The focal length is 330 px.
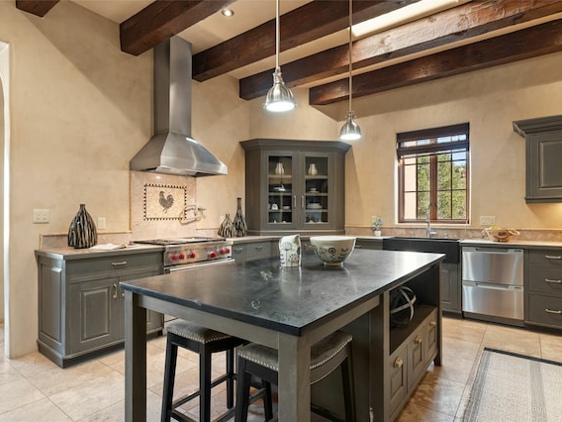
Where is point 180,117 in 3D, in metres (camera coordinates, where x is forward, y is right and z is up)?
(3.82, -1.14, 1.06)

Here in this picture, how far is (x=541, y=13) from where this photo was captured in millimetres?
2792

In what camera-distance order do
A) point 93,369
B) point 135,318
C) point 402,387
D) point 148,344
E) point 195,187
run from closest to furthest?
1. point 135,318
2. point 402,387
3. point 93,369
4. point 148,344
5. point 195,187

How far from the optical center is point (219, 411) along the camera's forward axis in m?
2.05

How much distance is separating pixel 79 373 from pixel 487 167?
469 cm

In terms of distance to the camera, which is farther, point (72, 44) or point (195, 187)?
point (195, 187)

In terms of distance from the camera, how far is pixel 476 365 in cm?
262

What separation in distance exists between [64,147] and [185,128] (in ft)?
3.99

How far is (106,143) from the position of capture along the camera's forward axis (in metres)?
3.45

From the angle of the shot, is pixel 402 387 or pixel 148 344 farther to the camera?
pixel 148 344

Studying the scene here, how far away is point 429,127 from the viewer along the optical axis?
4.52 metres

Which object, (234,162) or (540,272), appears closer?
(540,272)

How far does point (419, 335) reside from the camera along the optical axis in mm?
2170

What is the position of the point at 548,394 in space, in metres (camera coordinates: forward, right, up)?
(2.17, 1.78, -1.22)

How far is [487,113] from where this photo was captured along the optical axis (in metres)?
4.07

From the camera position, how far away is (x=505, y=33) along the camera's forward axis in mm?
3592

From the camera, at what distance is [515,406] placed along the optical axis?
204 centimetres

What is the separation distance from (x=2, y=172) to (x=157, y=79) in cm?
208

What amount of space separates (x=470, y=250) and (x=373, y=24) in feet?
8.79

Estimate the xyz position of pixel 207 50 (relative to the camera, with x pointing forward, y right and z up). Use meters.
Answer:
(4.08, -0.89, 1.95)

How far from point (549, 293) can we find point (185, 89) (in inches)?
174

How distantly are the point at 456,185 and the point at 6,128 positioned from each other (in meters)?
4.94

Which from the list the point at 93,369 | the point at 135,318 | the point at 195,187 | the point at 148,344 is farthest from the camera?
the point at 195,187
